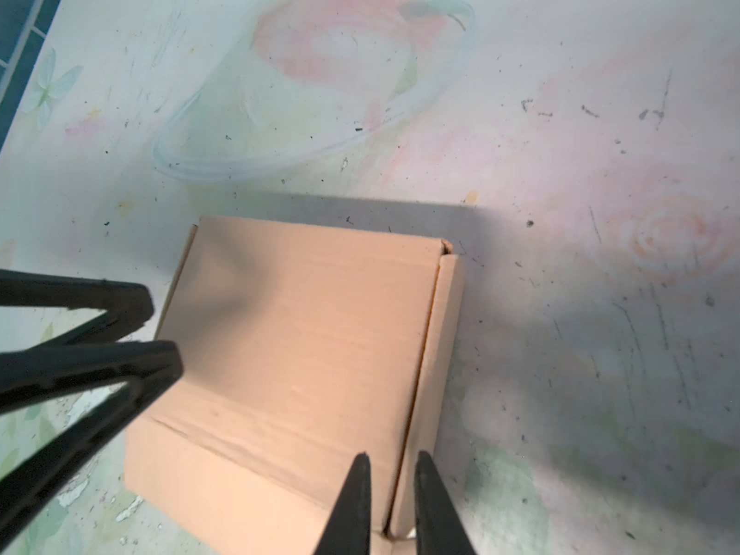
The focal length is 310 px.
quick q: the spot at [359, 205] under 25 centimetres from the cam? Return JSON. Answer: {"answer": true}
Measure the straight-line distance from the spot at [369, 183] to the spot at [359, 205]. (Unit: centimetres) Return JSON. Answer: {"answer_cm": 1.4}
Range to the spot at [267, 280] in centimetres? Return JSON. Answer: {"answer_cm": 15.5}
i need the depth for the spot at [323, 286]
(Unit: centimetres) Return JSON. Answer: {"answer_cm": 14.2}
I want to know how far the spot at [369, 183] is from the camera. (Unit: centimetres) Return JSON. Answer: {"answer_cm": 19.6}
What's the distance to the spot at [691, 205] from the camera position in centimetres? Return JSON. Answer: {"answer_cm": 12.8}
Can you see whether the spot at [363, 181] or the spot at [208, 413] is farther from the camera? Return JSON. Answer: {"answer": "spot at [363, 181]"}
How long would a straight line from the spot at [691, 205] to the spot at [267, 280] be in centimetres? Return JSON. Answer: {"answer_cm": 19.3}
